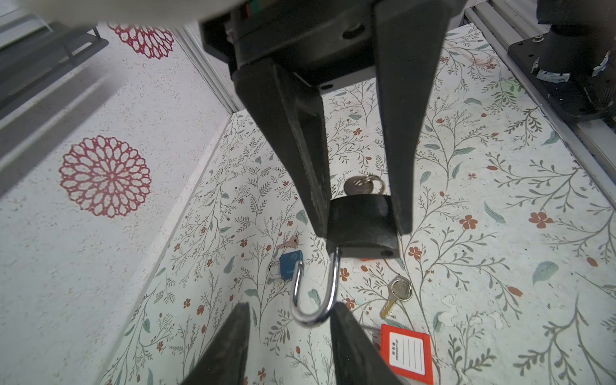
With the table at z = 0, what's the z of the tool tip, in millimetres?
The tips are 210 mm up.
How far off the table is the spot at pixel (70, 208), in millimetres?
It's 182 mm up.
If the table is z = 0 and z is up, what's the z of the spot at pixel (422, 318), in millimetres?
It's 0 mm up.
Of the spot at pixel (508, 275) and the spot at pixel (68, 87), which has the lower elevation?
It's the spot at pixel (508, 275).
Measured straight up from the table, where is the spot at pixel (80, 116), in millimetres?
Its height is 269 mm.
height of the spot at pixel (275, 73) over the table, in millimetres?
It's 275 mm up.
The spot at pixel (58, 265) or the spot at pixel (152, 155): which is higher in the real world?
It's the spot at pixel (58, 265).
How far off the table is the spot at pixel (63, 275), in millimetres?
It's 125 mm up.
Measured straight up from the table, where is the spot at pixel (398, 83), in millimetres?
Its height is 261 mm.
